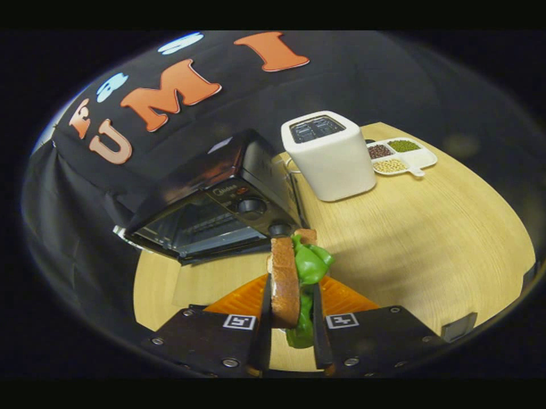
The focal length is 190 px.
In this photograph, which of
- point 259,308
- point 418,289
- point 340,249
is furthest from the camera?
point 340,249

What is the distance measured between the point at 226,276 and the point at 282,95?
0.617m

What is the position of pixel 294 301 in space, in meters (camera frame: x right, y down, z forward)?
(0.012, 0.067, 0.097)

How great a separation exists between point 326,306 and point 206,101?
0.686 metres

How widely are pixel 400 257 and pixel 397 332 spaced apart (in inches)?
8.56

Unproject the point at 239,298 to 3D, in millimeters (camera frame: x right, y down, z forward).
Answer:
(-22, 65, 98)

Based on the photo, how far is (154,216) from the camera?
10.14 inches

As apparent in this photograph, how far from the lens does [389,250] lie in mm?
231

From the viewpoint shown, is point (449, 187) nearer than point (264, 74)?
Yes

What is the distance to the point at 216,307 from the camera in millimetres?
86

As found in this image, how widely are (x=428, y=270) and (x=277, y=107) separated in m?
0.644

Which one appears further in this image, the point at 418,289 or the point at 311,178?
the point at 311,178

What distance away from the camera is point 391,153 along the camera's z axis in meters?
0.317

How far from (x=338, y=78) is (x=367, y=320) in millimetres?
687

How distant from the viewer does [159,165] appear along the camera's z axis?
71.1 cm

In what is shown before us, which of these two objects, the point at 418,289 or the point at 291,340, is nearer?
the point at 291,340

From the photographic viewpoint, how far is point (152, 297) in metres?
0.437

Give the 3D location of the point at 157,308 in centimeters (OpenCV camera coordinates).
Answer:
(-36.6, 35.0, 39.5)

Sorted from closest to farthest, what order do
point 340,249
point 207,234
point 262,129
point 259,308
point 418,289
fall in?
point 259,308
point 418,289
point 340,249
point 207,234
point 262,129

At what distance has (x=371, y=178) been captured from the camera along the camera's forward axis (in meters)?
0.288

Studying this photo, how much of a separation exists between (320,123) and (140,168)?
0.831m

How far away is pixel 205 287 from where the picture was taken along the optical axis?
1.197 feet

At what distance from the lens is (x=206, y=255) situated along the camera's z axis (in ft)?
1.282
